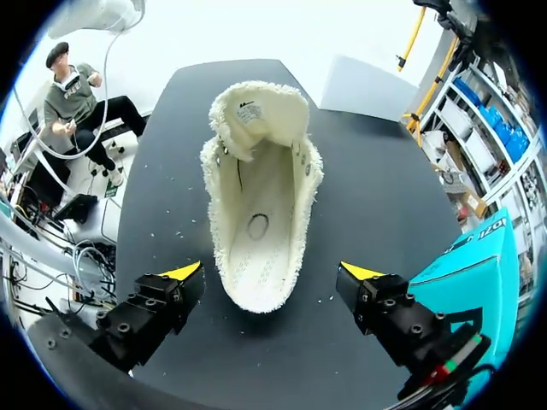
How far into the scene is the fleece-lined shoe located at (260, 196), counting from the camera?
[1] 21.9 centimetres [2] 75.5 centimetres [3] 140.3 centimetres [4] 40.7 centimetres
[1] 21.9 centimetres
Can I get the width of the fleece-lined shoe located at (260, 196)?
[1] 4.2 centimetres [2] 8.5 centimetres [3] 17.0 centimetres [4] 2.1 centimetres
[2] 8.5 centimetres
